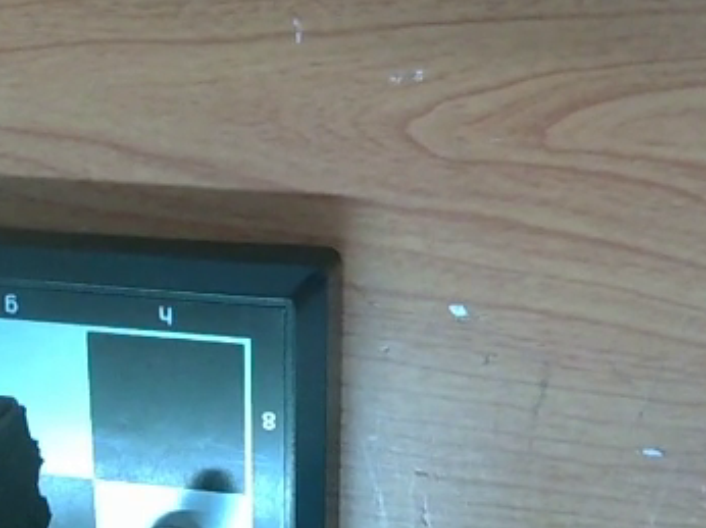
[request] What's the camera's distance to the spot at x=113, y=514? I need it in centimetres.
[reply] 16.9 cm
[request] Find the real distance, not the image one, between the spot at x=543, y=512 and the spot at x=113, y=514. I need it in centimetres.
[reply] 8.8 cm
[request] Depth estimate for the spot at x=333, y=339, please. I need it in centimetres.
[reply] 15.8 cm
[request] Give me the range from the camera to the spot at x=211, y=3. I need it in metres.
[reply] 0.152 m
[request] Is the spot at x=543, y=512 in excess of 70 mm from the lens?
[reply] Yes
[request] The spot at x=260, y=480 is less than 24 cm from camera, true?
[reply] Yes
